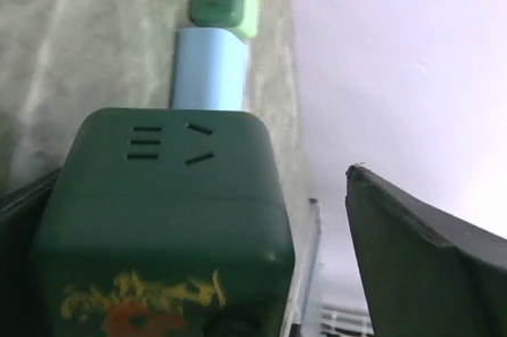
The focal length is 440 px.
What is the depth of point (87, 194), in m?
0.09
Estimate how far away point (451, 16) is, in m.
0.45
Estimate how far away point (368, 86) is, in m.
0.52
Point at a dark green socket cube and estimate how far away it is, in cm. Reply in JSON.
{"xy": [163, 255], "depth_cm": 8.2}
